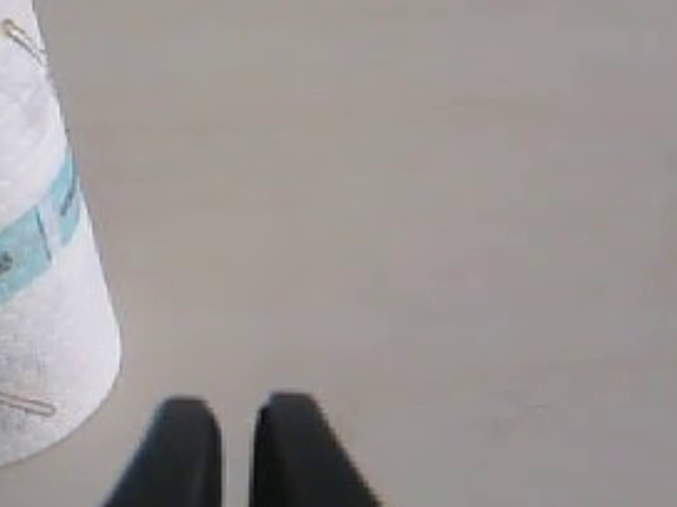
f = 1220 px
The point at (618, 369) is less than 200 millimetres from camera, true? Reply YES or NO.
NO.

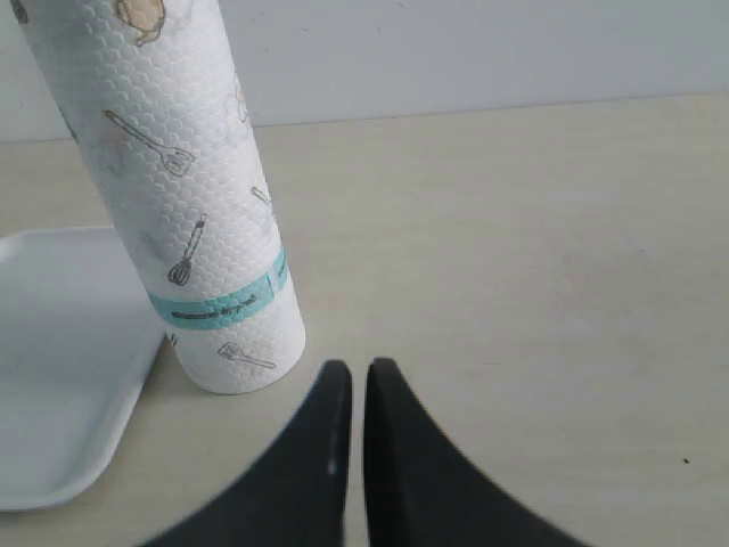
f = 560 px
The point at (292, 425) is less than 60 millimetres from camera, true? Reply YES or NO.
NO.

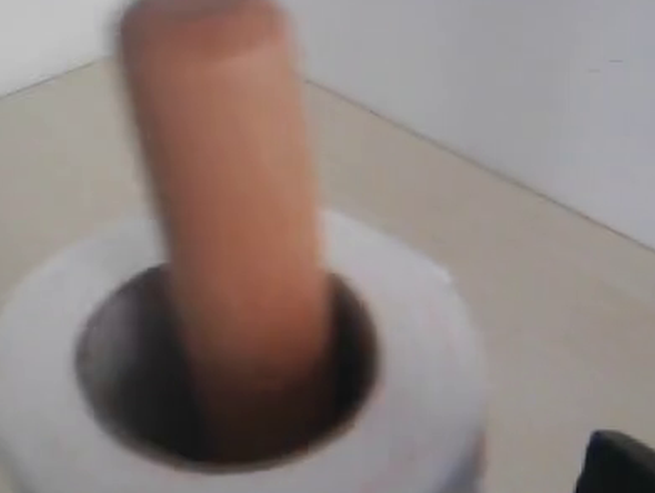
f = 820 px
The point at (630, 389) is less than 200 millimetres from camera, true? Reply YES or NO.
NO.

